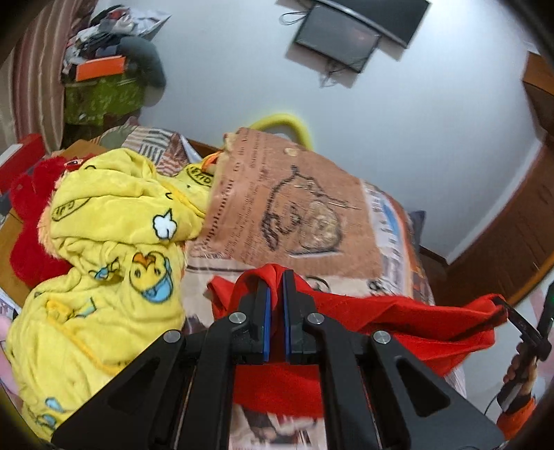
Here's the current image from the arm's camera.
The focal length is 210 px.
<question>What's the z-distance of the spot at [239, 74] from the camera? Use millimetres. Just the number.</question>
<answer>954</answer>
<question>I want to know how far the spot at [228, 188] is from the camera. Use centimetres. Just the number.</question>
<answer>37.1</answer>
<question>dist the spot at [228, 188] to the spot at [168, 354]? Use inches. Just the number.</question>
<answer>13.3</answer>
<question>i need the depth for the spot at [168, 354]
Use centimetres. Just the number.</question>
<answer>5.5</answer>
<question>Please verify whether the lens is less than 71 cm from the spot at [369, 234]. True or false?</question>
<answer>True.</answer>
